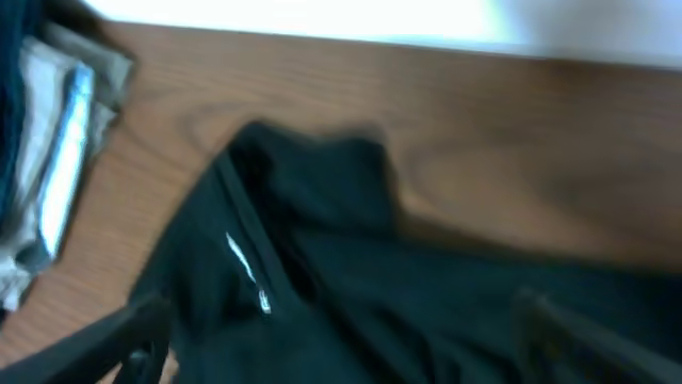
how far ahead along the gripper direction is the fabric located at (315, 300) 127 millimetres.
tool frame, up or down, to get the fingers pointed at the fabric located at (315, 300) Shift down.
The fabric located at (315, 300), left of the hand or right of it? Pretty sure it's left.
